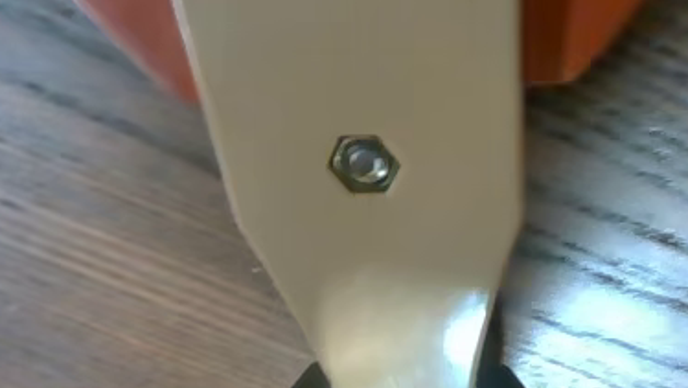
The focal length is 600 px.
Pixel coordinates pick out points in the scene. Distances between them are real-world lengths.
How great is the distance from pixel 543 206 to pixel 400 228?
0.027 meters

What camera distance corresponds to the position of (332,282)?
7.2 centimetres

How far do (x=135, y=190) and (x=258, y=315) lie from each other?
2.9 centimetres

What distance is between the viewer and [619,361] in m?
0.092

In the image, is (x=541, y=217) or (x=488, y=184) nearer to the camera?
(x=488, y=184)

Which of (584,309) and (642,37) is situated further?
(584,309)

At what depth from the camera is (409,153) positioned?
61 millimetres

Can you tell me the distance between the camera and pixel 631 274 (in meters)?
0.084

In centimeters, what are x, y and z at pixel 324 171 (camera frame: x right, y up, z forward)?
(-0.2, 0.2, 6.4)

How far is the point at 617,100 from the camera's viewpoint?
72 millimetres

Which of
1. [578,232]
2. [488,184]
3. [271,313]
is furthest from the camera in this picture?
[271,313]

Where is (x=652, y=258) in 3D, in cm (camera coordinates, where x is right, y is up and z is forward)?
(4.4, -0.9, 8.2)

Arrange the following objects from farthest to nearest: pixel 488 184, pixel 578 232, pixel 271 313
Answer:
pixel 271 313
pixel 578 232
pixel 488 184

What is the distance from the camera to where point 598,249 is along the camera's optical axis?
83 mm

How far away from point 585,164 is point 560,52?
2.1 cm

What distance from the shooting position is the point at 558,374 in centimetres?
9.6

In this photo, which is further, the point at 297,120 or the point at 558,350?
the point at 558,350

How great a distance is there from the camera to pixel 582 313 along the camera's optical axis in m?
0.089

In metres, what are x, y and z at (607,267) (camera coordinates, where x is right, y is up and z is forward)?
(0.039, -0.011, 0.084)

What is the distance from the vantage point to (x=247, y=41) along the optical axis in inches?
2.31

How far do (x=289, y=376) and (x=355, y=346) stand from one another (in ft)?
0.124

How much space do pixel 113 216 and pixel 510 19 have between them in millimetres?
74
